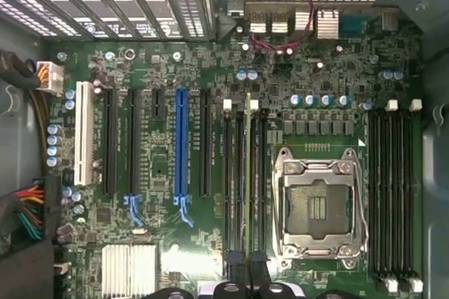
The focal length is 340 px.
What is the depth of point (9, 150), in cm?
24.9
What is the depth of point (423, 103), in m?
0.29
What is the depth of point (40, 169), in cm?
28.5
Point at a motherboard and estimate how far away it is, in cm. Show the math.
Pixel: (197, 152)
Edges: (62, 175), (420, 170)
Size in pixels = √((420 - 62)² + (175 - 170)²) = 358 px
Real size ≈ 30.5 cm
Depth = focal length × real size / size in pixels = 340 × 30.5 / 358 = 29.0 cm
